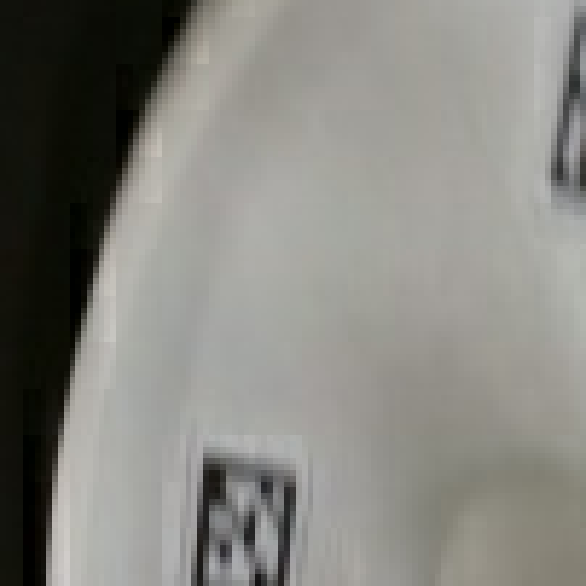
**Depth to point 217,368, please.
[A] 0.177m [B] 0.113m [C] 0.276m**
[A]

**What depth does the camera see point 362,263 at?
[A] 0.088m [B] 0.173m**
[B]

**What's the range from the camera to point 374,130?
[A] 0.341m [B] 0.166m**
[B]

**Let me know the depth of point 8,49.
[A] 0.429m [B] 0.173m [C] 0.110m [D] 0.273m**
[B]

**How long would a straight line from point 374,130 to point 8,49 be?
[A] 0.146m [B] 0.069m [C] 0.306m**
[B]

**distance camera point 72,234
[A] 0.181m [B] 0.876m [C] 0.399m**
[A]

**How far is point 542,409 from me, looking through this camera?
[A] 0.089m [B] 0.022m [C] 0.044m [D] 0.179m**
[D]

